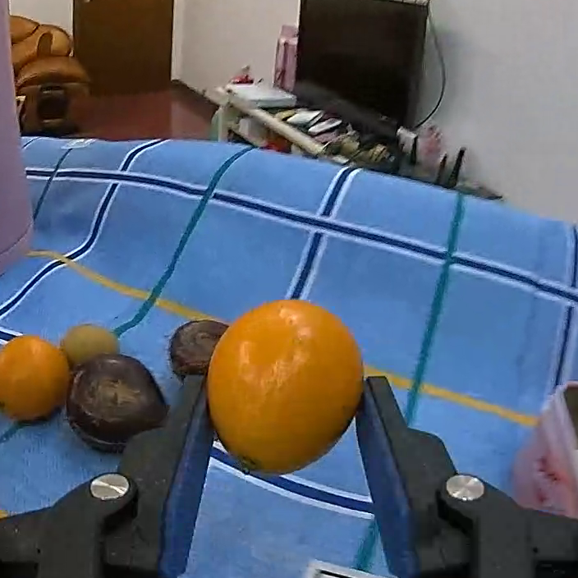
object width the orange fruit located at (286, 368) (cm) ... 3
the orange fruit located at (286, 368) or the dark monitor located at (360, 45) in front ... orange fruit
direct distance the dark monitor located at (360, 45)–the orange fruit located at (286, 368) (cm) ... 189
